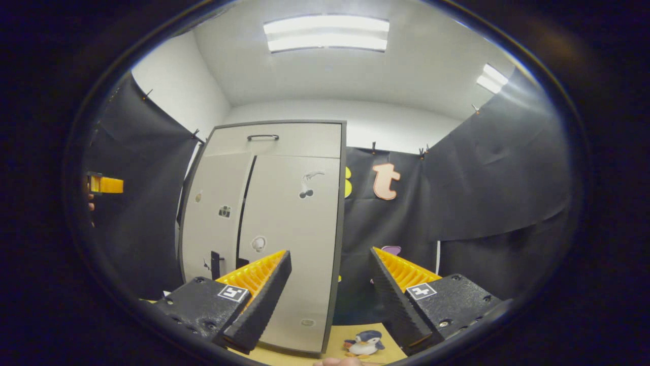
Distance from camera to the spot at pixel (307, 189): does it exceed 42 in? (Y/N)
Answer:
N
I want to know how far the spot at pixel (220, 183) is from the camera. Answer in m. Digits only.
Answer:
0.465
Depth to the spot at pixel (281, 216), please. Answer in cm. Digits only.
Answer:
42.9
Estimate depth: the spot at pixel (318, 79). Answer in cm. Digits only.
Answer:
161.6
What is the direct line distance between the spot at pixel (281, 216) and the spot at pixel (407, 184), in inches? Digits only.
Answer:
34.2
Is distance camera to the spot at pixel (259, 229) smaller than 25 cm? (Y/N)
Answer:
N
